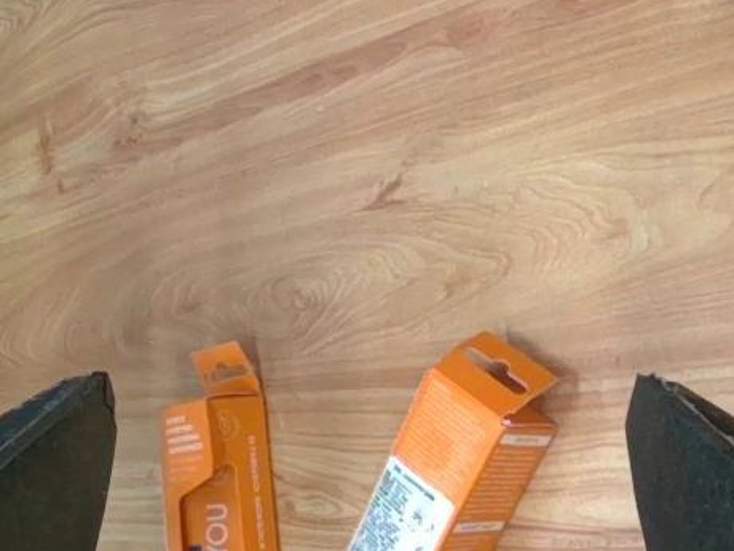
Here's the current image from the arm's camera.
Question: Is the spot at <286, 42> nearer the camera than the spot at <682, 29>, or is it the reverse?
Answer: spot at <682, 29>

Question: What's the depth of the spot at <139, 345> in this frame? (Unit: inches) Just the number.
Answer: 21.4

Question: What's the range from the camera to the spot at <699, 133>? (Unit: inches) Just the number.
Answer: 13.4

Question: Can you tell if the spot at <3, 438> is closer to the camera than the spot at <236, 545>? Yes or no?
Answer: Yes

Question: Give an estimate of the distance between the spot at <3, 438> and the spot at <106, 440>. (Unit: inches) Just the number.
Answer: 1.3

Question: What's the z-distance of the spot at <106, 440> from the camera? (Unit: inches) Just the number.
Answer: 5.8

